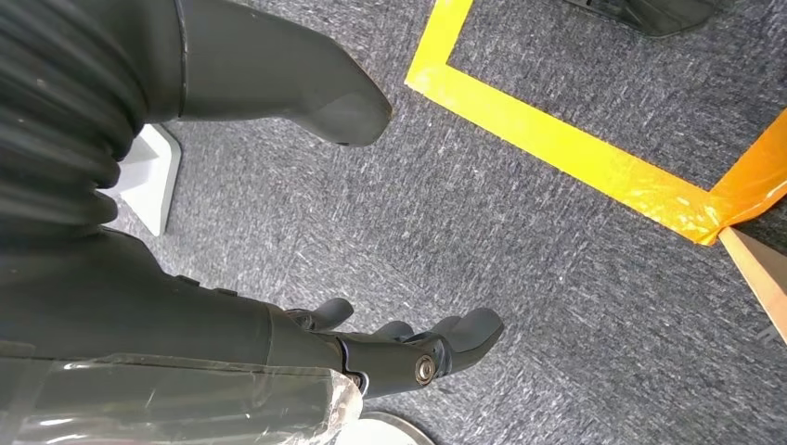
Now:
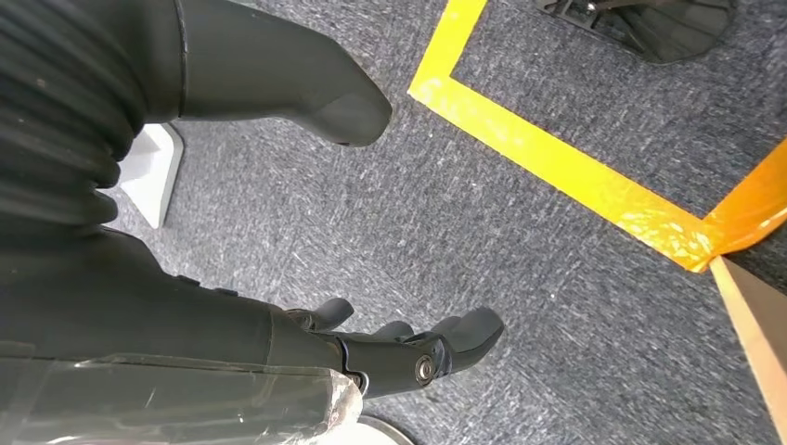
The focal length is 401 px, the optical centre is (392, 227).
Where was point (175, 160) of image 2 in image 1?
[174, 166]
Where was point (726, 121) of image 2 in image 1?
[728, 91]
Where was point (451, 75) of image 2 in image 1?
[447, 62]
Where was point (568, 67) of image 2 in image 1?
[565, 46]
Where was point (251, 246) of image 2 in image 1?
[253, 247]
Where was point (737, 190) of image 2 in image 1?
[743, 159]
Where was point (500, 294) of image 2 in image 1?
[508, 280]
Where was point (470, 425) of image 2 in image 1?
[483, 415]
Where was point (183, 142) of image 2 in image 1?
[180, 147]
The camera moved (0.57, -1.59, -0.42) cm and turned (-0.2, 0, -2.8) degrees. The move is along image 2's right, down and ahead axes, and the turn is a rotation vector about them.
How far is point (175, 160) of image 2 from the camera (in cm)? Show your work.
In image 1: (174, 166)
Lens distortion: small
Corrected for the turn = (174, 166) rotated by (0.2, 0, 2.8) degrees = (177, 154)
Parallax in y = 154 - 160 = -6 px, too small to triangulate
Estimated depth ≈ 103.9 cm
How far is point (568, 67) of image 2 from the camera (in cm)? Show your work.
In image 1: (565, 46)
Lens distortion: small
Corrected for the turn = (565, 46) rotated by (0.2, 0, 2.8) degrees = (574, 53)
Parallax in y = 53 - 67 = -14 px
Pixels from centre = 53 - 227 = -174 px
Depth = (focal length * move down - pixels from centre * move ahead) / parallax = (401 * (-1.59) - (-174) * (-0.42)) / (-14) = (-637.59 - 73.08) / (-14) = -710.67 / (-14) = 50.8 cm
